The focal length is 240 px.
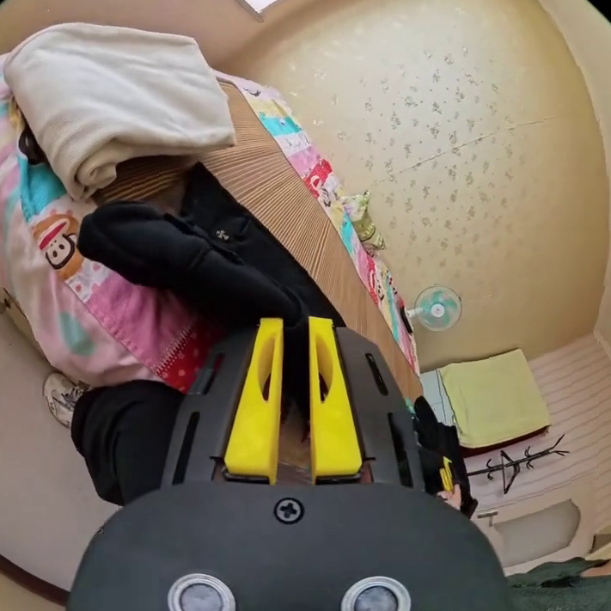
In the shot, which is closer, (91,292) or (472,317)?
(91,292)

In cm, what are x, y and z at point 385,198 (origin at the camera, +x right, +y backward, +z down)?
(63.6, -177.7, -85.5)

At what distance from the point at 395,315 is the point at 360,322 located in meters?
0.882

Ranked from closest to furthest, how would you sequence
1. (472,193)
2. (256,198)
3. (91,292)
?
(91,292)
(256,198)
(472,193)

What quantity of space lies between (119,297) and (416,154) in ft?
6.612

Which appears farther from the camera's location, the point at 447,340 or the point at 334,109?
the point at 447,340

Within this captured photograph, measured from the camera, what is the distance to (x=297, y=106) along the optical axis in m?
1.461

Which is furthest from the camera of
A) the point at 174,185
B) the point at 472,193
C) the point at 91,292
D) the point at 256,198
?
the point at 472,193

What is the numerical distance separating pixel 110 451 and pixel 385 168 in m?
2.080

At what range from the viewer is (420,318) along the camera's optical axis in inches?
78.42

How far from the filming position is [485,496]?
155.1 centimetres

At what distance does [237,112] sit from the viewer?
0.752 m

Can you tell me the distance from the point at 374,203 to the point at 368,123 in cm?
63.2

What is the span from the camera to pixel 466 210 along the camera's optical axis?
166.3 centimetres

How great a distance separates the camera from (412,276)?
2.104 meters

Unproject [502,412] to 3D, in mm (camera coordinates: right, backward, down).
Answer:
(2089, -1881, 1088)

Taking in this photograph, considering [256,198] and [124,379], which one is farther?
[256,198]

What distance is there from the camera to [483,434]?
1.827 m

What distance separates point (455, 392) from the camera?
228.3 cm

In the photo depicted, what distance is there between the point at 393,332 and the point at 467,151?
1.531 m

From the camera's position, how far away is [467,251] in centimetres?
185.4

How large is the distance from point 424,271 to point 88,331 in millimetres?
2302

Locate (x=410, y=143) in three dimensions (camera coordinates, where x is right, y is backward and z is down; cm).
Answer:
(78.1, -149.0, -121.8)
